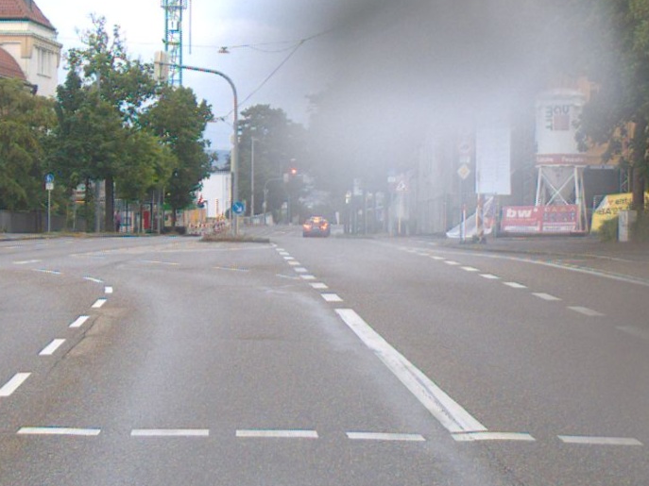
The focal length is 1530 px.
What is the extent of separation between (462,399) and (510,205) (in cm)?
6082

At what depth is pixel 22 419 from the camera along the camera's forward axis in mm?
10236

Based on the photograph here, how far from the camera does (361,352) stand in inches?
582

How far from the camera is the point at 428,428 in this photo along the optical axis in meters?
10.2

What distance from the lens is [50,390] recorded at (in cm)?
1173

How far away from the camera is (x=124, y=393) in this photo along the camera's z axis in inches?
453

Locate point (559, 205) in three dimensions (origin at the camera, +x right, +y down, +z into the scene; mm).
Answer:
(10880, -1694, 71184)

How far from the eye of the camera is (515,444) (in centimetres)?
947

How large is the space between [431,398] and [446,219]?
6171 cm

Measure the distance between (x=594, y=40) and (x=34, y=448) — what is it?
3910cm

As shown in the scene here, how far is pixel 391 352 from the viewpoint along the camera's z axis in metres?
14.8

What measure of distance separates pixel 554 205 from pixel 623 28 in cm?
3012

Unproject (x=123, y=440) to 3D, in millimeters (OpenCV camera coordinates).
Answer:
(-1244, 1162, 9422)

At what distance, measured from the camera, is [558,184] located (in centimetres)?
7181

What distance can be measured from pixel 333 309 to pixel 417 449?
11.2 meters

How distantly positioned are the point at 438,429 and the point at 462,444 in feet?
2.23

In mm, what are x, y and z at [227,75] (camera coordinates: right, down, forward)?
(-3473, -5668, 53963)

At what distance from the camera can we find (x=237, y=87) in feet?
177
